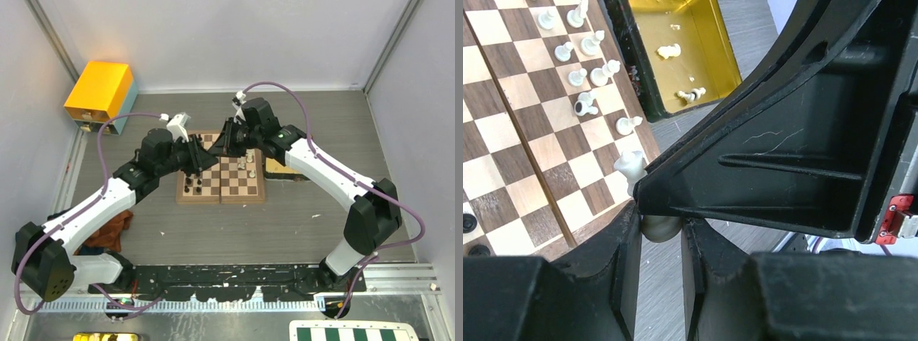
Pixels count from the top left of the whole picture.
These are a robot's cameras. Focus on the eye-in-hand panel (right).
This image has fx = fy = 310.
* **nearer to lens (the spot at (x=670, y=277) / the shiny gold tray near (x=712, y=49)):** the spot at (x=670, y=277)
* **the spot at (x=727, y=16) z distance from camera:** 556 mm
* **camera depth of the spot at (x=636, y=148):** 356 mm
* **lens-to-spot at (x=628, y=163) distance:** 117 mm
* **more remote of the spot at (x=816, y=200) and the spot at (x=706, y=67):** the spot at (x=706, y=67)
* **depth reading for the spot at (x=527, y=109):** 274 mm
